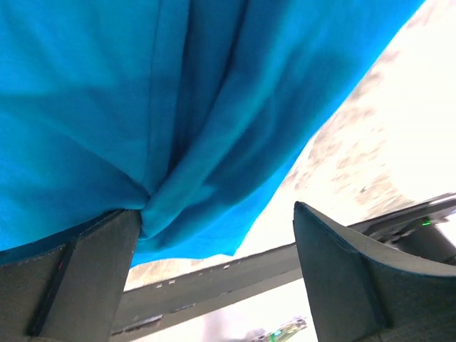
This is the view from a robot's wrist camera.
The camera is 9.7 centimeters above the tabletop.
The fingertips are 1.6 centimeters off the tabletop.
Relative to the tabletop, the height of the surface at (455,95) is 0.0 centimeters.
